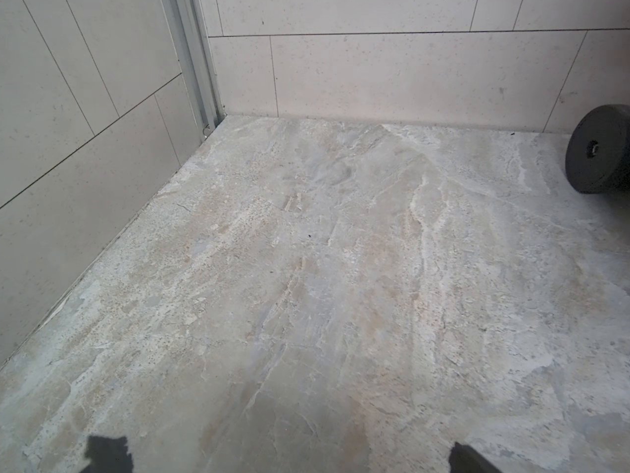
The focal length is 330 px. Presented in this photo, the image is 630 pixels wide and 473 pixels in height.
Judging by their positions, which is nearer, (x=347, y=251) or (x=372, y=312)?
(x=372, y=312)

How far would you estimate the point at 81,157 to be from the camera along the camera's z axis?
11.72 inches

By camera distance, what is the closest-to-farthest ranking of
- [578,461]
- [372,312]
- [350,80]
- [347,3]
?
[578,461] < [372,312] < [347,3] < [350,80]

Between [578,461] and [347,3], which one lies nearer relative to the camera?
[578,461]

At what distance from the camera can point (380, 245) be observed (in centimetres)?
25.7

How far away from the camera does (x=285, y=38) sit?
0.401 meters

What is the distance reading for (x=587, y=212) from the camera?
0.885 feet

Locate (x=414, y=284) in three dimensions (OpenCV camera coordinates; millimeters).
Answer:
(66, 32, 229)

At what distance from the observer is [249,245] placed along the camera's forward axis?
0.870 ft

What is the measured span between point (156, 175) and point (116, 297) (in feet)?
0.628

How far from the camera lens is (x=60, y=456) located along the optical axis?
15.7cm

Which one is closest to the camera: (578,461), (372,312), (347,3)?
(578,461)

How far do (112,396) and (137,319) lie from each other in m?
0.052

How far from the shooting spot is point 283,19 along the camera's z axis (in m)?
0.390

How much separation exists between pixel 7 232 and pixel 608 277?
16.84 inches

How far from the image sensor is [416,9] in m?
0.359

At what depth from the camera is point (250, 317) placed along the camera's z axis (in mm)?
216

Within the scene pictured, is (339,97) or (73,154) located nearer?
(73,154)

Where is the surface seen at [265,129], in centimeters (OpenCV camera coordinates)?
(-6.2, -11.7, 40.6)

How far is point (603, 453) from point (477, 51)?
340 mm

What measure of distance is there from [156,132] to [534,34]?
15.54 inches

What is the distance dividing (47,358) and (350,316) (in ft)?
0.655

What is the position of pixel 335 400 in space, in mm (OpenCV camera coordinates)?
(11, 84, 175)
